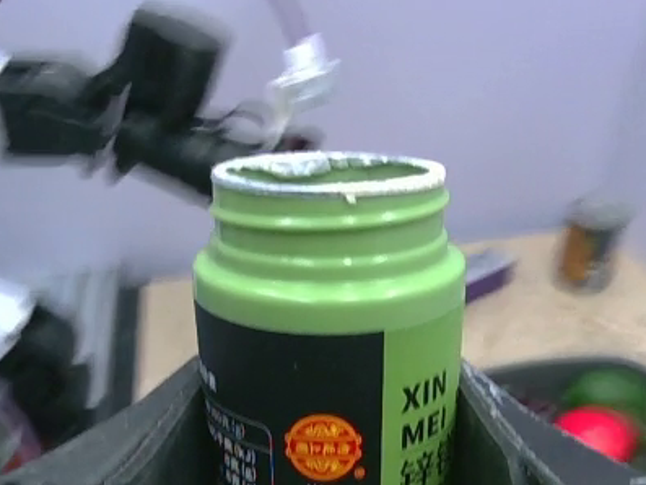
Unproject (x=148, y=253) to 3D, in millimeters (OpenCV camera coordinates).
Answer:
(-248, 16, 921)

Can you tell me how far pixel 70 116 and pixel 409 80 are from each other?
49.9 centimetres

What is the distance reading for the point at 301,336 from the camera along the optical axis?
9.6 cm

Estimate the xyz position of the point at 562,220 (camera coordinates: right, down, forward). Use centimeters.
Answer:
(37.8, -3.4, 100.6)

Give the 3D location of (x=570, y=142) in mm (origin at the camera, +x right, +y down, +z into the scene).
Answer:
(359, -145, 931)

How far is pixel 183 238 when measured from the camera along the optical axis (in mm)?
915

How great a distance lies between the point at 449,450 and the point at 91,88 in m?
0.421

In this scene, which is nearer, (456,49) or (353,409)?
(353,409)

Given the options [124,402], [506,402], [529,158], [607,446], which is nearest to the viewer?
[506,402]

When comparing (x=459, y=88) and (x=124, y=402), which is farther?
(x=459, y=88)

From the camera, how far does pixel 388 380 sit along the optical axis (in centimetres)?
9.9

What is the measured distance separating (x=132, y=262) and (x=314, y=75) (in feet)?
1.812

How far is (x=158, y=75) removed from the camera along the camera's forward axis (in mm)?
448

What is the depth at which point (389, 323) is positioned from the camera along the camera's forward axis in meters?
0.096

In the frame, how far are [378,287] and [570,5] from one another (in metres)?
0.844

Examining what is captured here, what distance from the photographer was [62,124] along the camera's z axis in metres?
0.453

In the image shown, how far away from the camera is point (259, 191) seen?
0.095 m

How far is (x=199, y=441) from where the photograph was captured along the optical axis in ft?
0.376

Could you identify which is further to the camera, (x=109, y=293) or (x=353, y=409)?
(x=109, y=293)

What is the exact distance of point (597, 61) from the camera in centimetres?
86.8

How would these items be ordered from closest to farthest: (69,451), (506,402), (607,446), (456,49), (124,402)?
(69,451) → (506,402) → (607,446) → (124,402) → (456,49)

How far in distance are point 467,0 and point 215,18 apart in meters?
0.305
